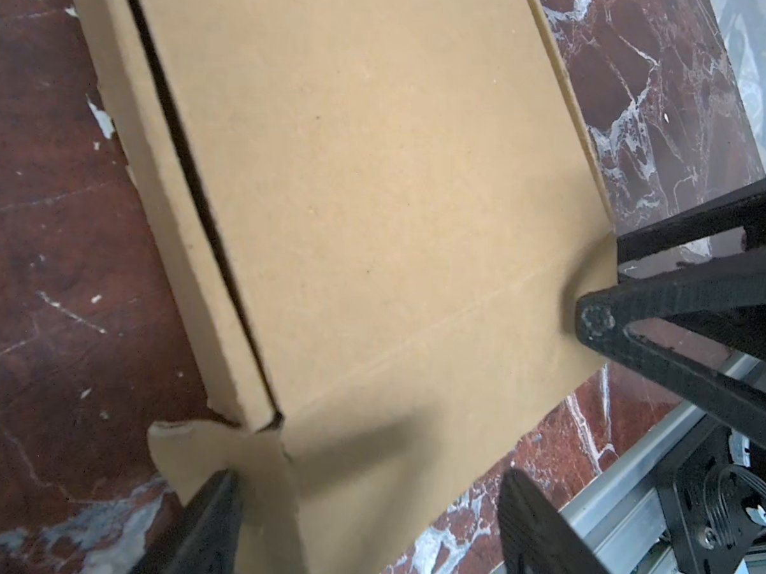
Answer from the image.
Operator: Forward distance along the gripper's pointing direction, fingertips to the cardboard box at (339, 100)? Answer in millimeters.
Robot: 56 millimeters.
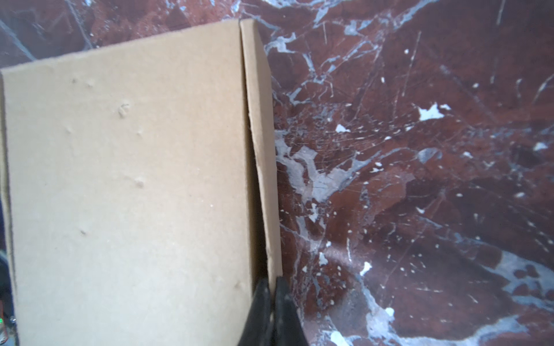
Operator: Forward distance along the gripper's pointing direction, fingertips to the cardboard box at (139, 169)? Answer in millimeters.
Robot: 23 millimeters.
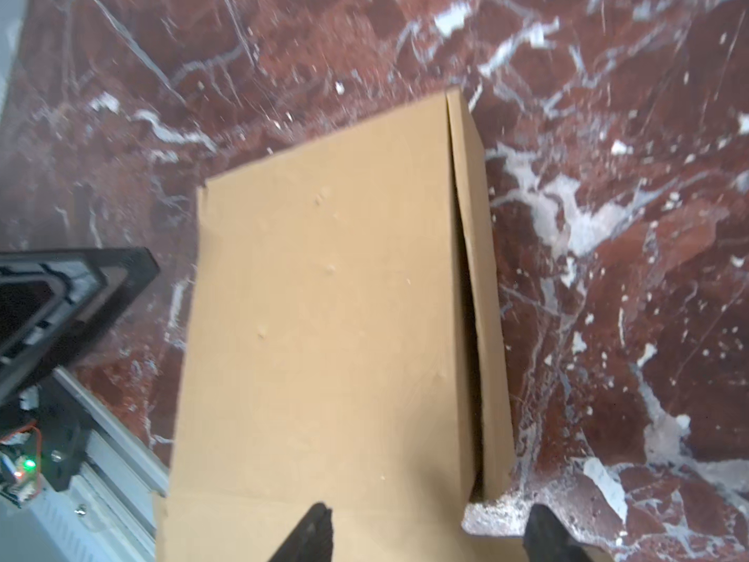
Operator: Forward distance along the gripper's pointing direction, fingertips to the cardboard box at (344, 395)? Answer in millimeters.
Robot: 57 millimeters.
